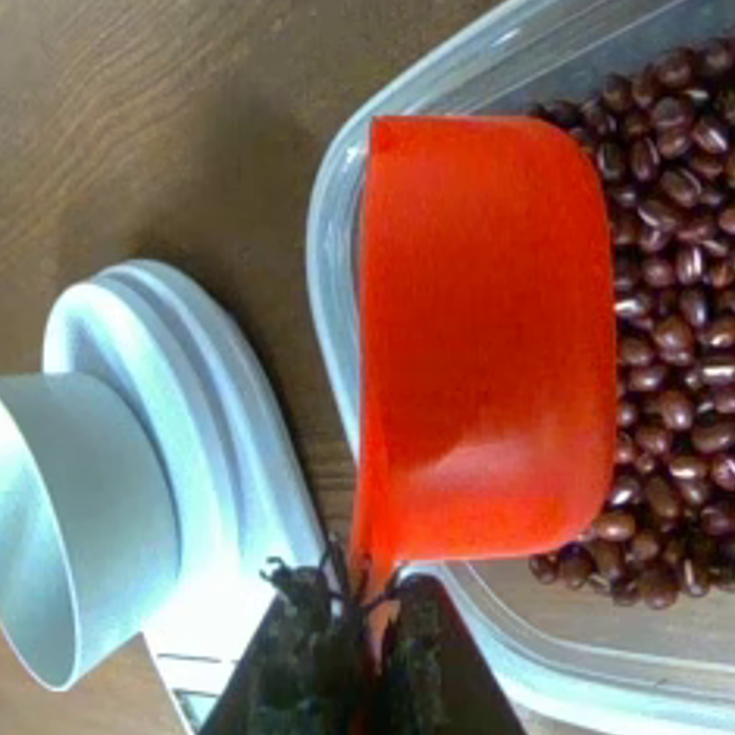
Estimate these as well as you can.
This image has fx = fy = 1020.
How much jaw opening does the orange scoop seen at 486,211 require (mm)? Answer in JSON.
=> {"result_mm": 27}
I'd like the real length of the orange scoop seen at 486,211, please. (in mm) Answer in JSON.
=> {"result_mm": 48}
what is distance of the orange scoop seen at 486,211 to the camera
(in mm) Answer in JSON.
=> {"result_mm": 110}
